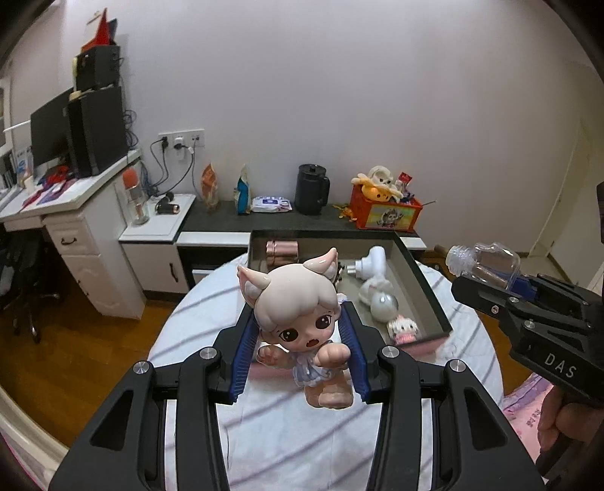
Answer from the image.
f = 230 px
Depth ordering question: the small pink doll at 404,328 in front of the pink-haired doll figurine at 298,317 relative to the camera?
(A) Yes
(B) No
B

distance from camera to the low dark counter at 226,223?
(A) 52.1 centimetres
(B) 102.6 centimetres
B

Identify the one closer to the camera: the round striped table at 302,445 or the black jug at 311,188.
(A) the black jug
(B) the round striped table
B

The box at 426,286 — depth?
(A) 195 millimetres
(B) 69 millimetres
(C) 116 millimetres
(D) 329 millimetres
D

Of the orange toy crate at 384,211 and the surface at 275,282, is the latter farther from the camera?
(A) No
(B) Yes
A

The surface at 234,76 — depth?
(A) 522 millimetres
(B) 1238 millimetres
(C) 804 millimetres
C

